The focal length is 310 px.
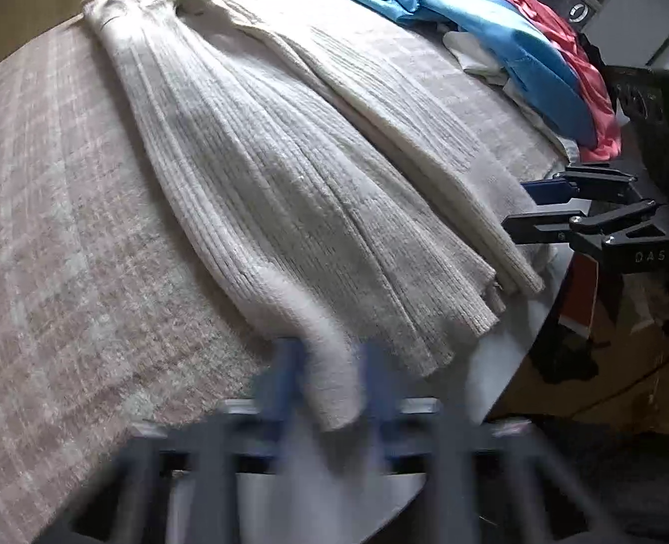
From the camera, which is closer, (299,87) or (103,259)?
(103,259)

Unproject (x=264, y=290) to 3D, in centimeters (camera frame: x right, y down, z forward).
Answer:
(-2.7, 0.7, 11.7)

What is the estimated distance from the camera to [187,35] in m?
0.158

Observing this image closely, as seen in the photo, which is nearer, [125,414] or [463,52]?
[125,414]

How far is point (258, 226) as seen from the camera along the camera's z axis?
0.421ft

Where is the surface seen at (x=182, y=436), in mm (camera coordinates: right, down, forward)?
(-40, 44, 66)

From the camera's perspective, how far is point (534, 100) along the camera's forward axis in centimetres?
24.9

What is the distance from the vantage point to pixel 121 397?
10.3 cm

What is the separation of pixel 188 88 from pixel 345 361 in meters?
0.165

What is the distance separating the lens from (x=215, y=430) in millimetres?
67

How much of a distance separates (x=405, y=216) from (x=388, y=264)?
26 mm

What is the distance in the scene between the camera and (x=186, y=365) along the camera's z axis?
11.9 cm

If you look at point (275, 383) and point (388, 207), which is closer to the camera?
point (275, 383)

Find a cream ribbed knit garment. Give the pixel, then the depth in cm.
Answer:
[256,163], 13.0 cm

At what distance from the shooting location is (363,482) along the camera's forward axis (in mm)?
124

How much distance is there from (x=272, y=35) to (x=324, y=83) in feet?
0.206

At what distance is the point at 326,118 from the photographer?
0.152m
